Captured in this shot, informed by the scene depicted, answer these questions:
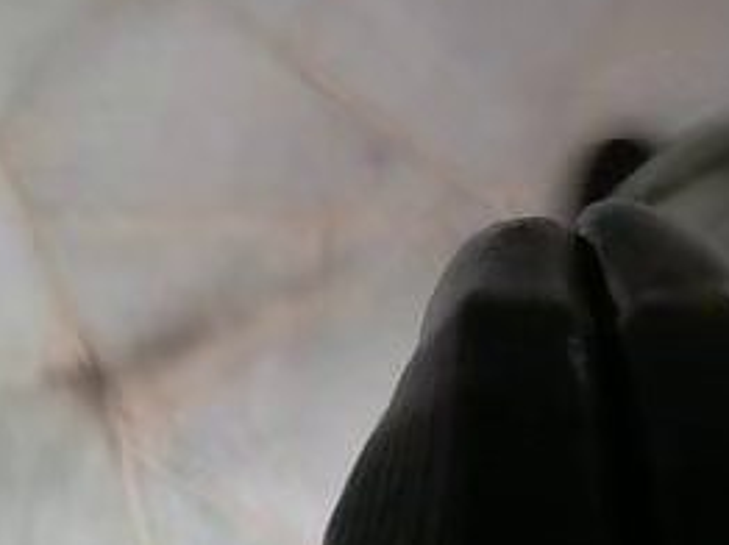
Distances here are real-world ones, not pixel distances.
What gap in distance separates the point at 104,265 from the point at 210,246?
0.06 m

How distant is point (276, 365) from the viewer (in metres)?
0.68

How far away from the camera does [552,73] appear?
626 mm

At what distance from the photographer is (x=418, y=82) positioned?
25.22 inches

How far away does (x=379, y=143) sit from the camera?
25.56 inches

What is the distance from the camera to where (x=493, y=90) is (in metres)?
0.63

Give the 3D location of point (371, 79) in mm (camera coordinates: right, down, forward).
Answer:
(5, -110, 644)

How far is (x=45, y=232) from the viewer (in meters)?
0.69

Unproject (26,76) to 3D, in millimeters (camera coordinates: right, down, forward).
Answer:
(-193, -114, 677)

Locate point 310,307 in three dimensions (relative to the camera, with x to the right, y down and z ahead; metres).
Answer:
(-0.029, 0.019, 0.670)

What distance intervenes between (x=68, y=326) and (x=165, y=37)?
0.586ft

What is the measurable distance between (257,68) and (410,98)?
89mm

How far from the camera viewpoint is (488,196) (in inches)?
25.32

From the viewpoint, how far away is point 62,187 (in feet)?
2.24

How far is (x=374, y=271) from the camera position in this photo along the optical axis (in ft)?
2.17

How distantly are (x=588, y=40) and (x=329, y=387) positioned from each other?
248 millimetres
